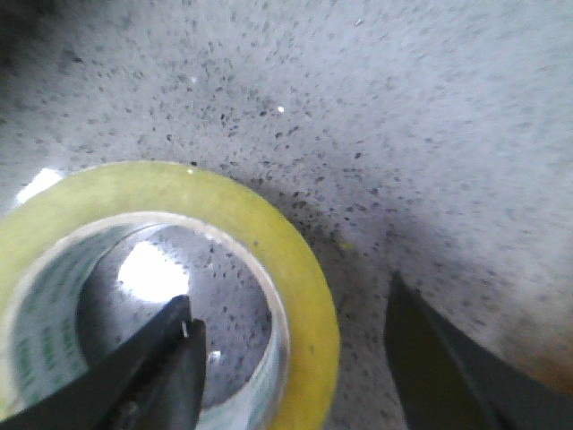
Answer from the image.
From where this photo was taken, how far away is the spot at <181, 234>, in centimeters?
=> 17.4 centimeters
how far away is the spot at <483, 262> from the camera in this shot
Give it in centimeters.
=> 18.3 centimeters
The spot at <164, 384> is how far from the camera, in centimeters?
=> 8.7 centimeters
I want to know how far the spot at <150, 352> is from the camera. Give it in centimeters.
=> 8.5 centimeters
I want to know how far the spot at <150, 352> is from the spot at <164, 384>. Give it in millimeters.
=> 8 millimeters
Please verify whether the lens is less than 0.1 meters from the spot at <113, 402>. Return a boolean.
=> True
